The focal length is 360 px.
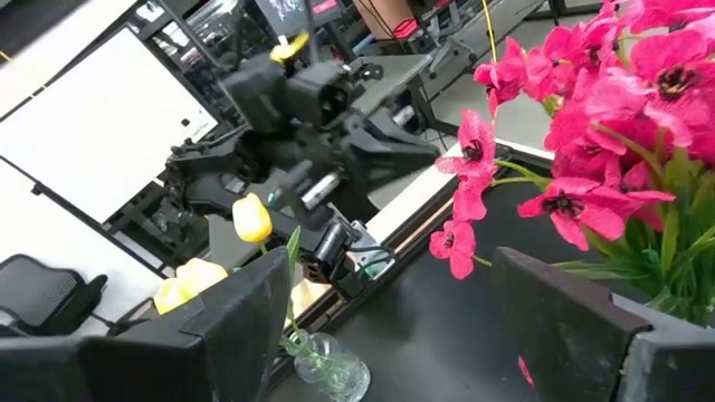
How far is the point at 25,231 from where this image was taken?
259.9 cm

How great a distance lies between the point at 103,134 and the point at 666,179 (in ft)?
10.136

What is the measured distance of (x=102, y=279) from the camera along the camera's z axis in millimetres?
2840

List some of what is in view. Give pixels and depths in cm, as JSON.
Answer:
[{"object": "yellow buds", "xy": [253, 219], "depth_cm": 35.9}]

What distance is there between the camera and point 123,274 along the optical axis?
2.933 metres

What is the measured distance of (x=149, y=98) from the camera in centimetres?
257.4

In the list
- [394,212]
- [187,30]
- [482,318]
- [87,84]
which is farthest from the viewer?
[187,30]

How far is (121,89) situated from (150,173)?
0.609m

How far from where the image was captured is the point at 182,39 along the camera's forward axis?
9.535 feet

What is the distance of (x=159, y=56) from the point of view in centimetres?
257.7

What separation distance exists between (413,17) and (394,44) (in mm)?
198

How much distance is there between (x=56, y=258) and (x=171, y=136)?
4.182 ft

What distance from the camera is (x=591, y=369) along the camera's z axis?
0.220 feet

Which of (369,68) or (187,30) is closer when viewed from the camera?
(369,68)

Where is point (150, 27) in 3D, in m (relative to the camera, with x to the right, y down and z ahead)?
(-1.649, -1.335, 2.764)

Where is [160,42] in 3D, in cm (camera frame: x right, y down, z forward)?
(-161.4, -124.7, 284.1)

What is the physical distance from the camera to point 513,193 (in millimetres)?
623

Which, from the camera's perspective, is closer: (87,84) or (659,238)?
(659,238)
